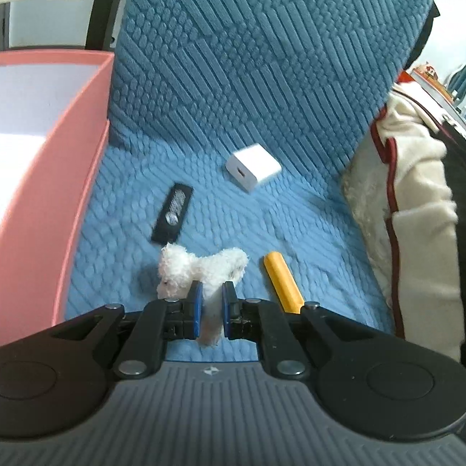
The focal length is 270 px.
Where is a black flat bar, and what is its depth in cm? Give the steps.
Location: (172, 212)
Edge pixels: (160, 210), (183, 218)
Size in pixels = √((183 − 160)² + (218 − 210)²) = 24 px
True size ≈ 2.4 cm
Depth = focal length × true size / size in pixels = 270 × 2.4 / 24 = 27.0 cm
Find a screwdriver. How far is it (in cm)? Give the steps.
Location: (284, 281)
Edge pixels: (273, 288), (294, 278)
Size in pixels = √((294 − 273)² + (288 − 278)²) = 23 px
True size ≈ 2.1 cm
Depth = focal length × true size / size in pixels = 270 × 2.1 / 23 = 24.7 cm
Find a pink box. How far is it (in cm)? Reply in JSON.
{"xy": [34, 222], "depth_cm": 11.5}
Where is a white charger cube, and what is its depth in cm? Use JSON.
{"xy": [253, 166], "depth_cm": 32.1}
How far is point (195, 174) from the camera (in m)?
0.321
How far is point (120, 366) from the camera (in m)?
0.060
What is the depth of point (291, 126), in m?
0.336
